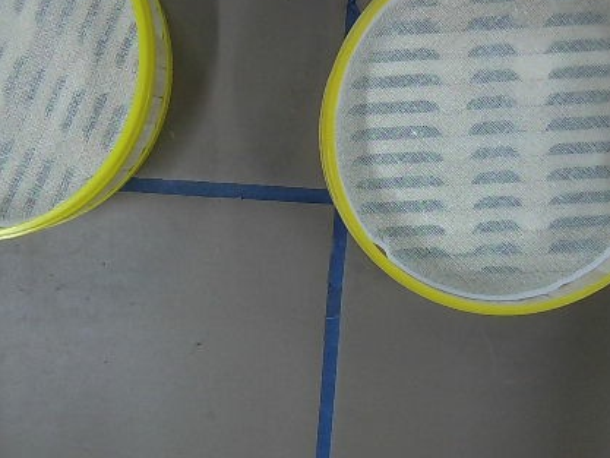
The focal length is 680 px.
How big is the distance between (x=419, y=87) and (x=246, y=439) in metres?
0.272

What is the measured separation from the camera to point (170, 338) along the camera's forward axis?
0.478m

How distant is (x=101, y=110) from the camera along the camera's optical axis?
43.1 centimetres

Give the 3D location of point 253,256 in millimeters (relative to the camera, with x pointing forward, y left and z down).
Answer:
(470, 35, 19)

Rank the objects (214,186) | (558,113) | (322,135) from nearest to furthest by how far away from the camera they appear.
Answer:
(322,135) < (558,113) < (214,186)

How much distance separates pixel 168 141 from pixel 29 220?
0.103 meters

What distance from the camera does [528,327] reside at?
474 mm

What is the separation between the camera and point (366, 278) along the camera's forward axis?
1.546 feet

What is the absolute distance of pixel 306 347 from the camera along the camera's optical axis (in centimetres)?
47.7

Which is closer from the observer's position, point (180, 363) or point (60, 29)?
point (60, 29)

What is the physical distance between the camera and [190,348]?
47.8cm

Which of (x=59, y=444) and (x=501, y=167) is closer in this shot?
(x=501, y=167)

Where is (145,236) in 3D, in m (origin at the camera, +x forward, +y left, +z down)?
(0.469, 0.110, 0.005)

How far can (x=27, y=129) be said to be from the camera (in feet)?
1.421

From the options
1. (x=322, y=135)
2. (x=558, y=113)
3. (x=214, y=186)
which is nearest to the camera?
(x=322, y=135)

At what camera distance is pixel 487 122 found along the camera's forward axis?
431mm

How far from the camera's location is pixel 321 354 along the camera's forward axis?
0.478 meters

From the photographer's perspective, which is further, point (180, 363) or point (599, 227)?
point (180, 363)

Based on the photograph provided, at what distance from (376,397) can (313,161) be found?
17.3cm

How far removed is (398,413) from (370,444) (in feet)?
0.100

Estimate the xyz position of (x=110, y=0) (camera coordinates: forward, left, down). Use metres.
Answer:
(0.423, 0.119, -0.139)

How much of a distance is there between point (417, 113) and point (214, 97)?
0.135 m

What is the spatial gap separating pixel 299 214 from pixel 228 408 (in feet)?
0.489
